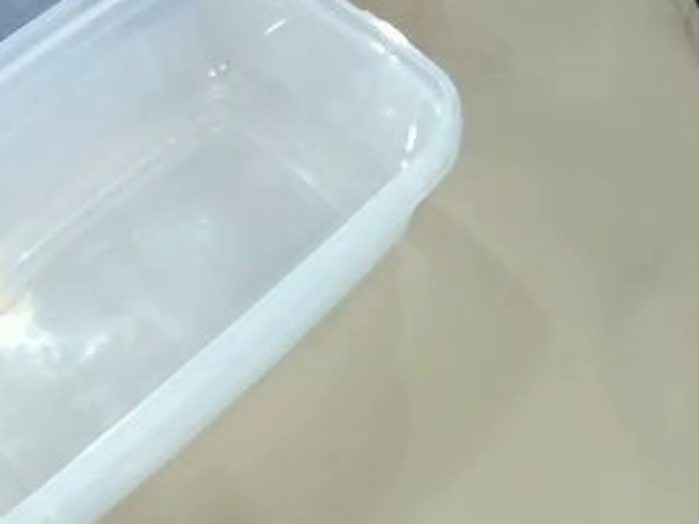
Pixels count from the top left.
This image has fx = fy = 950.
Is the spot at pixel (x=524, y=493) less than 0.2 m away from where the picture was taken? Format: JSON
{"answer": false}
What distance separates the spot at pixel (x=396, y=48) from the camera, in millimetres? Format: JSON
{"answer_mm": 477}
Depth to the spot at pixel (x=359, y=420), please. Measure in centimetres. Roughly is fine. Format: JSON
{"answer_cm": 51}
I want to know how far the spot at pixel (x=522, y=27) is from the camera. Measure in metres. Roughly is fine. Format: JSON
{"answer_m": 0.64}
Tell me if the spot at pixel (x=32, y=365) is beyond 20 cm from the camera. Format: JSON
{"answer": true}
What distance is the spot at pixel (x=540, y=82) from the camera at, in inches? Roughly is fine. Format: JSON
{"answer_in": 24}
